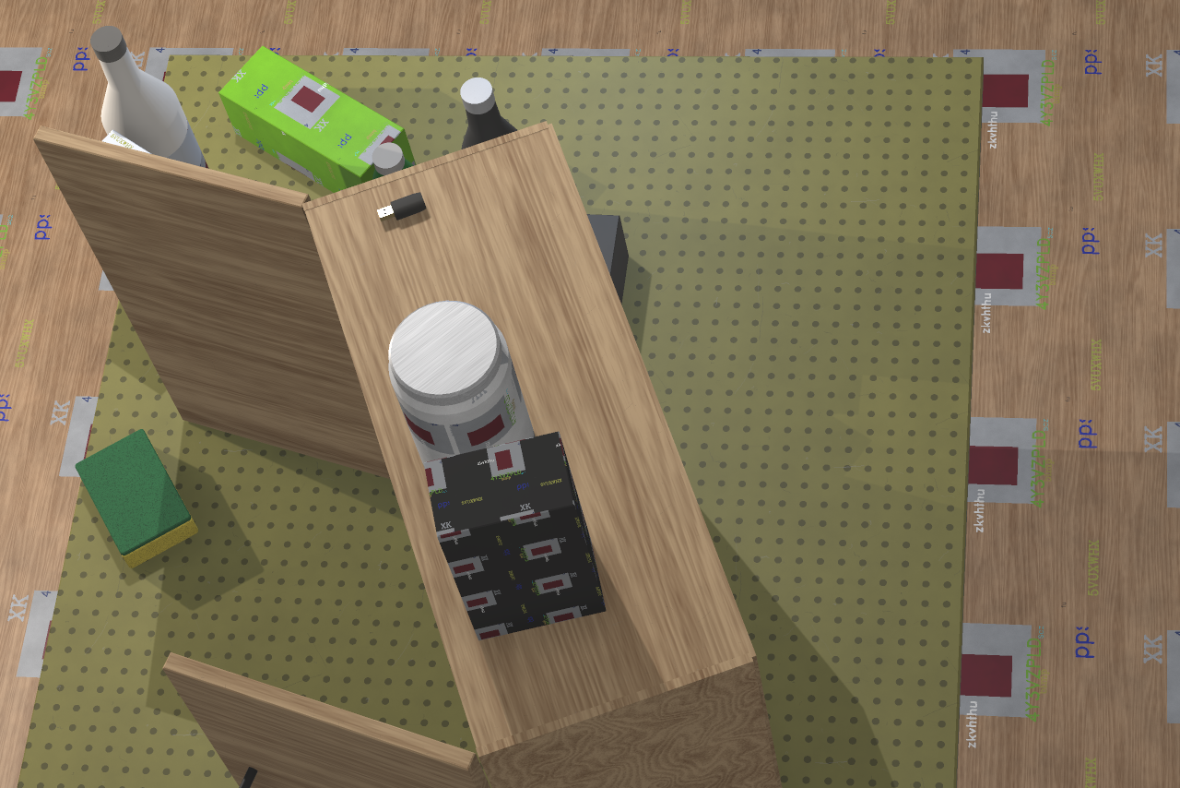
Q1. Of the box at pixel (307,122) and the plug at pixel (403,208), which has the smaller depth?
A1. The plug

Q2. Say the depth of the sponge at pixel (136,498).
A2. 2.66 meters

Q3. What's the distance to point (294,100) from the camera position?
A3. 2.81 meters

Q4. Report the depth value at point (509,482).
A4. 1.90 meters

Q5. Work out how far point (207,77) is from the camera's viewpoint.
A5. 2.94 meters

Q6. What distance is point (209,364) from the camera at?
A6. 2.59 meters

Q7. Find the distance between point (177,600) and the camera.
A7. 2.64 meters

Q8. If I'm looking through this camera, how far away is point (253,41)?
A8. 3.87 meters

